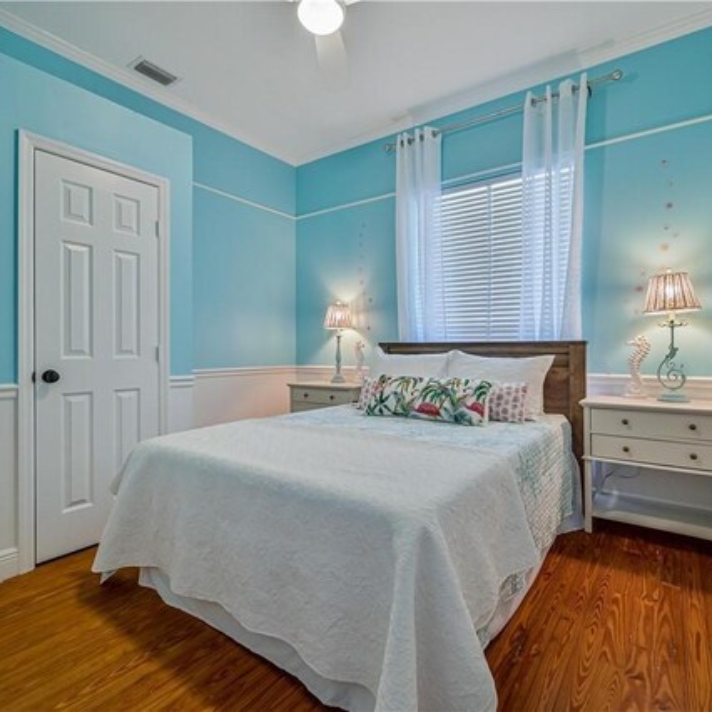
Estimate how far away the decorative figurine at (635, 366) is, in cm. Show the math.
Edge pixels: (640, 334), (636, 397)
Physical size ~ 36.9 cm
Apparent size = sqrt((640 - 636)**2 + (397 - 334)**2) = 63 px
Focal length ~ 440 px
Distance from the camera = focal length * physical size / apparent size = 440 * 36.9 / 63 = 257.7 cm
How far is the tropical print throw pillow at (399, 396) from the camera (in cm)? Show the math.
Edge pixels: (366, 393), (420, 393)
Physical size ~ 32.5 cm
Apparent size = 420 - 366 = 54 px
Distance from the camera = focal length * physical size / apparent size = 440 * 32.5 / 54 = 264.8 cm
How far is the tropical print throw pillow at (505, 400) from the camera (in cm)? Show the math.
Edge pixels: (507, 382), (507, 423)
Physical size ~ 22.5 cm
Apparent size = 423 - 382 = 41 px
Distance from the camera = focal length * physical size / apparent size = 440 * 22.5 / 41 = 241.5 cm
